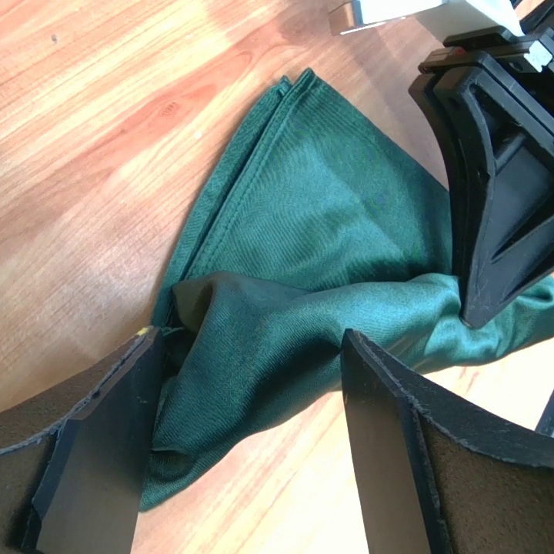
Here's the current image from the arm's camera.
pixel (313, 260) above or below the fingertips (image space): above
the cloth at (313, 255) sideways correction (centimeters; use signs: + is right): +2.8
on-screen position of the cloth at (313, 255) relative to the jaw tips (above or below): above
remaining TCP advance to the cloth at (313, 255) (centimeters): 7.8
